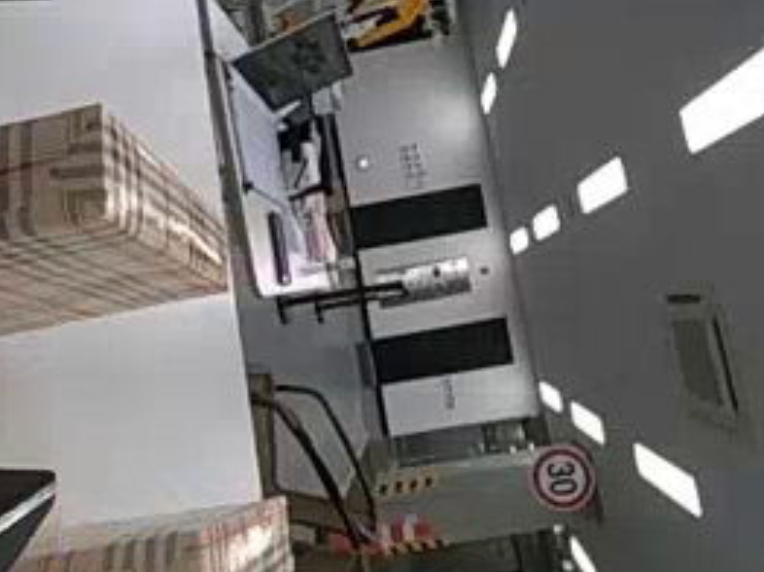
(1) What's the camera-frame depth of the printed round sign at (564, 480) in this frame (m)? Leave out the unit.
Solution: 4.53
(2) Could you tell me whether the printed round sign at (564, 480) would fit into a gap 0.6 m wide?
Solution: yes
